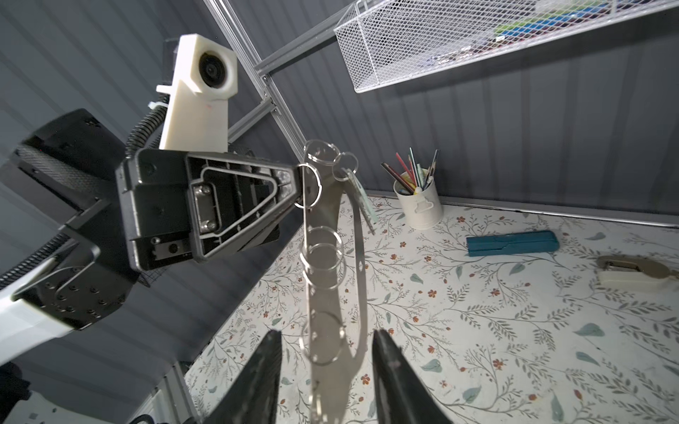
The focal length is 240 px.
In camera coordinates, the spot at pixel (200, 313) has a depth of 73.2 cm.
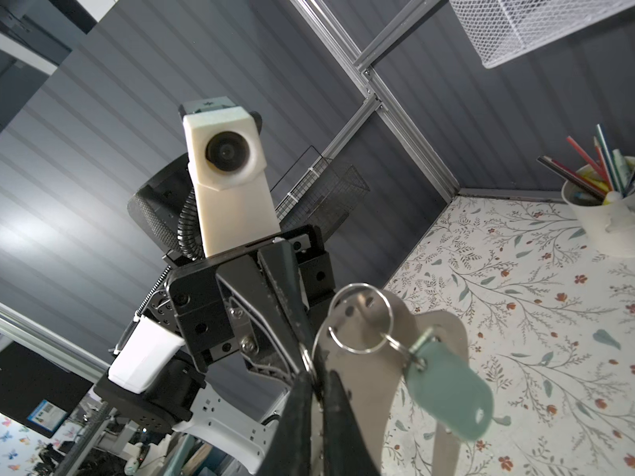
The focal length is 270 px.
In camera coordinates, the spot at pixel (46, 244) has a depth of 63.4 cm.
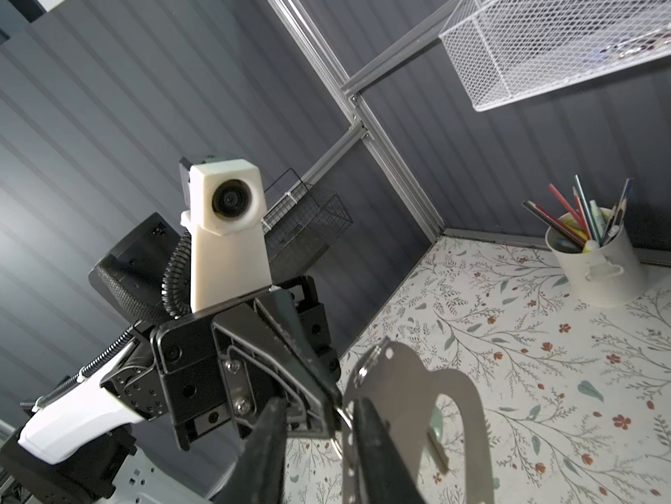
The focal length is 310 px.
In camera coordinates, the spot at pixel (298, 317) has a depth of 16.1 cm.
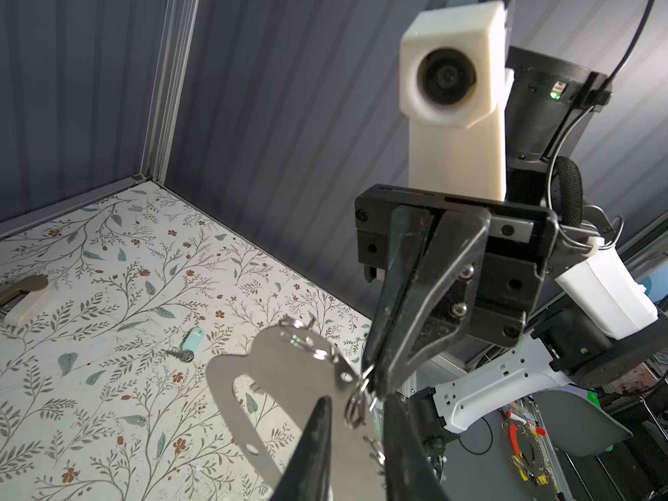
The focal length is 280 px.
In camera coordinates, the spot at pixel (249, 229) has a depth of 78.7 cm.
